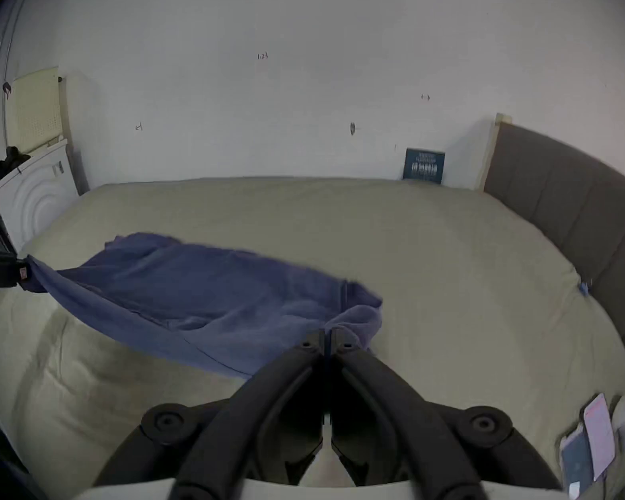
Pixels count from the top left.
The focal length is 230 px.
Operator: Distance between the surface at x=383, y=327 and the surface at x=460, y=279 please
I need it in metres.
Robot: 0.188 m
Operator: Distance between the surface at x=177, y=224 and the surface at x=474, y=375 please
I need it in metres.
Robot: 0.700 m
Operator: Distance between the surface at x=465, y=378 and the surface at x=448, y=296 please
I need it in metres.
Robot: 0.149 m
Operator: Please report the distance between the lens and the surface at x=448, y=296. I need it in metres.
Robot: 0.332 m
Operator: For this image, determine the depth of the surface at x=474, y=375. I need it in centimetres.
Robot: 21.9 cm
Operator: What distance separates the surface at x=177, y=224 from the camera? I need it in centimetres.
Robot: 54.3 cm
